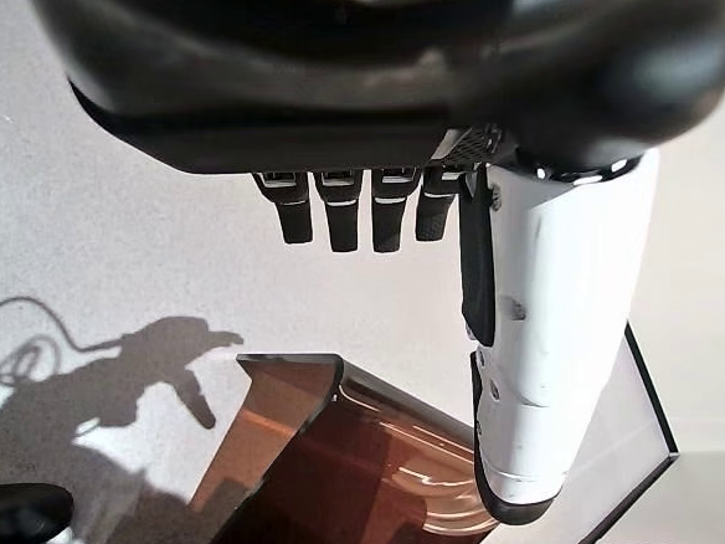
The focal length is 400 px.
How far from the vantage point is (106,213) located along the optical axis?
606 mm

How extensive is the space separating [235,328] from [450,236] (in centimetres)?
62.7

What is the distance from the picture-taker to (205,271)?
2.178 ft

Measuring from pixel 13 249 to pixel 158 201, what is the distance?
201 millimetres

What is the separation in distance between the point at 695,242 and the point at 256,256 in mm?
1340

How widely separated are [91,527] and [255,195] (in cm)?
55.4

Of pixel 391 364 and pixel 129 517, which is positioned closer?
pixel 129 517

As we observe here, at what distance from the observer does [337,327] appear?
77.3cm

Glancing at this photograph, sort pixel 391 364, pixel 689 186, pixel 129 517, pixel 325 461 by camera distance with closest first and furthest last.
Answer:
pixel 325 461 < pixel 129 517 < pixel 391 364 < pixel 689 186

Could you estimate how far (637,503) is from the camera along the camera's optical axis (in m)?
1.163

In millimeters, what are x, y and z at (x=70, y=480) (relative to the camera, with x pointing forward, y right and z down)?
(482, -358, 254)

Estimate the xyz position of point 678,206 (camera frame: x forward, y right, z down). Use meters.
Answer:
(1.249, 0.995, -0.205)

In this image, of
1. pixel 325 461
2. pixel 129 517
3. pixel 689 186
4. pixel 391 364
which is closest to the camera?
pixel 325 461

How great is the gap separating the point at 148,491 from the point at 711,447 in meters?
1.709

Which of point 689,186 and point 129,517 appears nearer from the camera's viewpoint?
point 129,517

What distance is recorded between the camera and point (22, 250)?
53.2cm

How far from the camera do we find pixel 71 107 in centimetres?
63.0

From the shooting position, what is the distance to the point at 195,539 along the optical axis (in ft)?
1.748

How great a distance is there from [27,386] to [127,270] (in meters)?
0.190

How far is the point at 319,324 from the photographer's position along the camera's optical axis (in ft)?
2.470

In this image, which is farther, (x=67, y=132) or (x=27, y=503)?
(x=67, y=132)

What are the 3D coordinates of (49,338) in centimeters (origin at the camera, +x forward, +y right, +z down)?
(51.5, -40.8, 8.6)

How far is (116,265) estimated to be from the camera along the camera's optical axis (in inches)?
23.20
